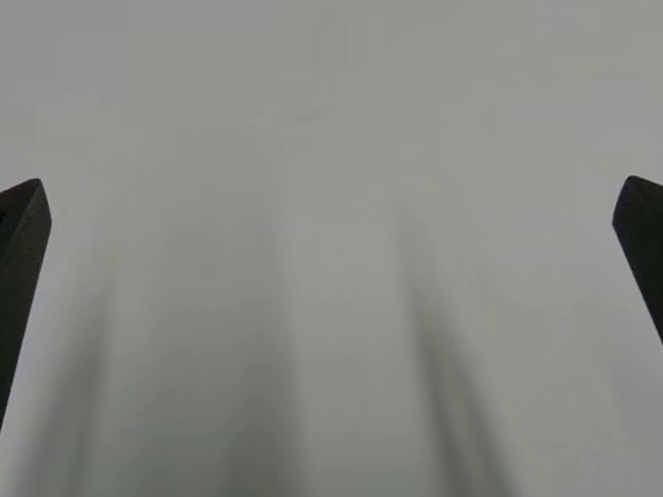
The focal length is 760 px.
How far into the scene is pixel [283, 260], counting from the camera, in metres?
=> 0.258
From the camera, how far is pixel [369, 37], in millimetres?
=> 373
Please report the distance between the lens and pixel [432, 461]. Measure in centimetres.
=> 20.0
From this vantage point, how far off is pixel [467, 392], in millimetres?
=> 216
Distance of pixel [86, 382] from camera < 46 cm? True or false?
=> True.
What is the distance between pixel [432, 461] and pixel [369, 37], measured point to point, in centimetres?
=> 23.6
